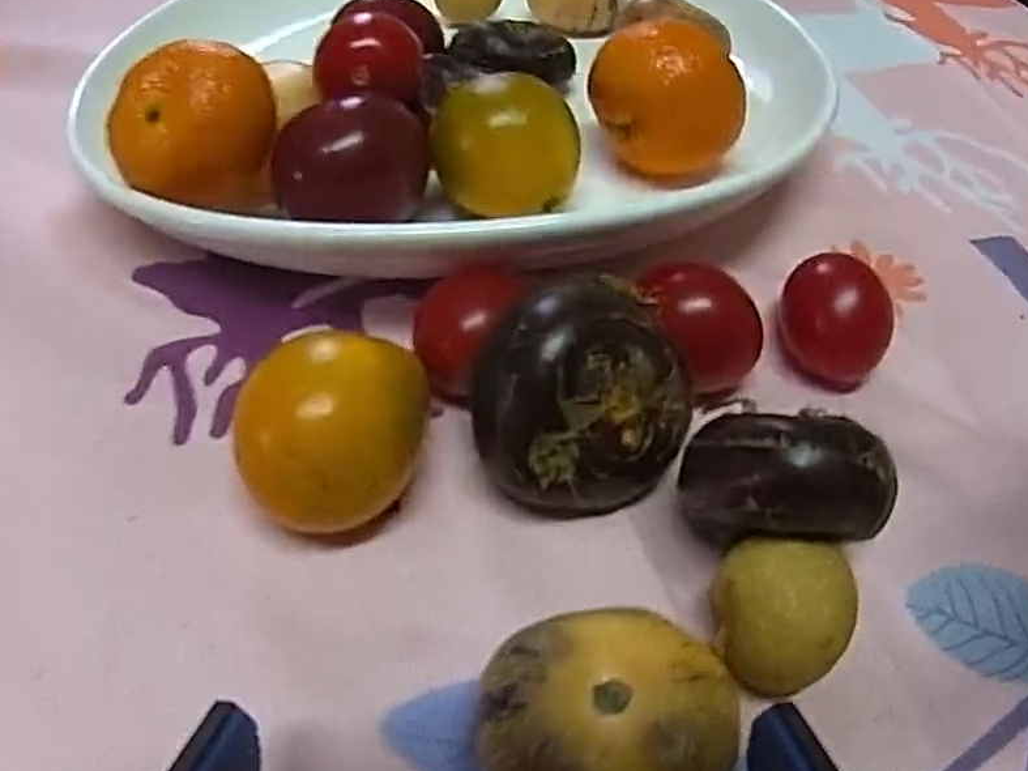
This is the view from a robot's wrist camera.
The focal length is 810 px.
> If the yellow tomato seen at (329, 421) had been mistakenly moved to exactly where the red tomato seen at (830, 315) is, which way would it need to go back in the image, left or right?
left
> Drawing a vertical line through the orange fruit seen at (664, 85), how many of the yellow tomato seen at (329, 421) and the orange fruit seen at (664, 85) lie strictly to its right in the picture: none or one?
none
> Which is horizontally closer to the image's right edge, the orange fruit seen at (664, 85) or the red tomato seen at (830, 315)?
the red tomato
